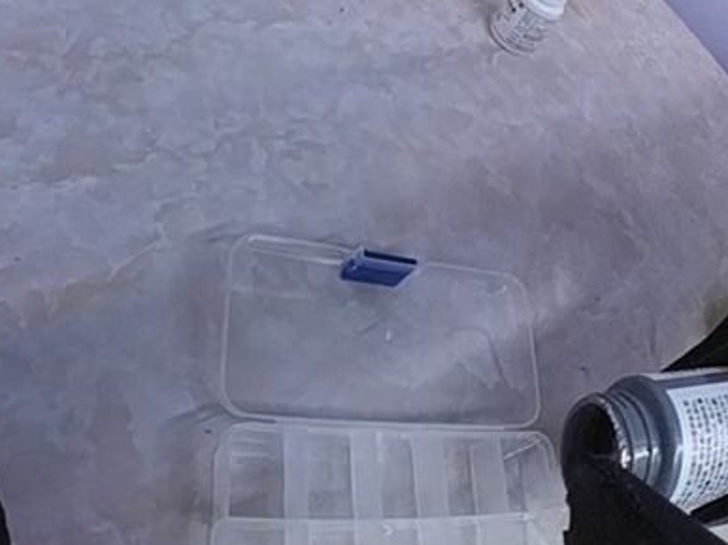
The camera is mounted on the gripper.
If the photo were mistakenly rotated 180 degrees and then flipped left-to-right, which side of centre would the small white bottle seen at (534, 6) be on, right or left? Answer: Right
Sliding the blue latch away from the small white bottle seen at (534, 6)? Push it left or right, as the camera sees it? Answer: Left
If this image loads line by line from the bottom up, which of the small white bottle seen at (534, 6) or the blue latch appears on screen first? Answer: The blue latch
